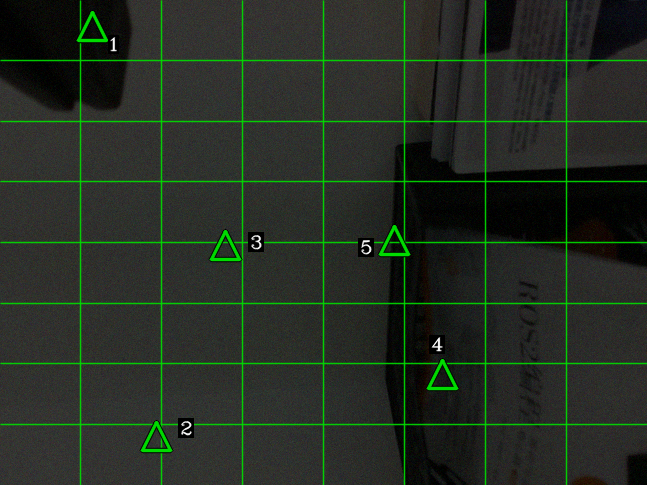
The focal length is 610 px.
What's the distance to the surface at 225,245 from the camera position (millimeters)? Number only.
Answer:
510
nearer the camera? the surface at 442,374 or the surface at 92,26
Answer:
surface at 92,26
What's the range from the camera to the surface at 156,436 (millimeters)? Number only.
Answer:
568
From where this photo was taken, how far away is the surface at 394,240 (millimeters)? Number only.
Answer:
504
